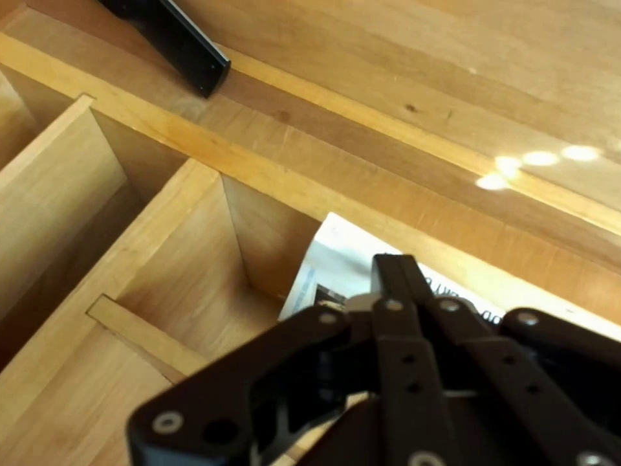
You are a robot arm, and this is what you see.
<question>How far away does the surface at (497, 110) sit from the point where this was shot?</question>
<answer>Maybe 32.0 centimeters.</answer>
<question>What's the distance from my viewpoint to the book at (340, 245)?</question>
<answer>19.0 centimeters from the camera.</answer>
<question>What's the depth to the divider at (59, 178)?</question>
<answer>Estimated at 24.4 centimeters.</answer>
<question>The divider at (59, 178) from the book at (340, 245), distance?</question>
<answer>The distance is about 15.5 centimeters.</answer>
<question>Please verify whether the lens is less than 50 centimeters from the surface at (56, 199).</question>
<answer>Yes</answer>
